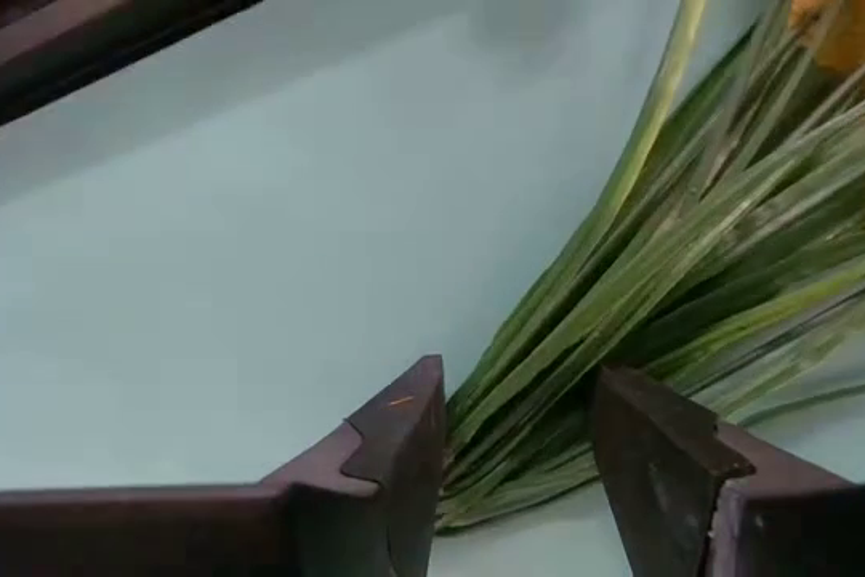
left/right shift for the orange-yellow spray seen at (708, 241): right by 3.4 cm
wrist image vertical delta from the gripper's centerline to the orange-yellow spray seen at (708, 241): up by 2.9 cm
